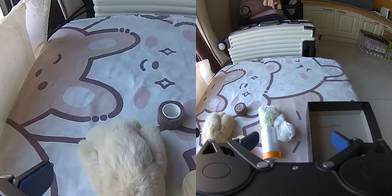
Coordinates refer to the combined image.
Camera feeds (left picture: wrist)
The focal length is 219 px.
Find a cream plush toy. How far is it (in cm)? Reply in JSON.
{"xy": [126, 168], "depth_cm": 24.5}
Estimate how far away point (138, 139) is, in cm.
26.9
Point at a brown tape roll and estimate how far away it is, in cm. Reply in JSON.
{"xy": [171, 114], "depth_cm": 35.2}
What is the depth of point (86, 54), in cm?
49.5
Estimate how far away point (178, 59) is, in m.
0.460
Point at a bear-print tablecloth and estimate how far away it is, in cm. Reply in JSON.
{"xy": [185, 62], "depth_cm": 45.4}
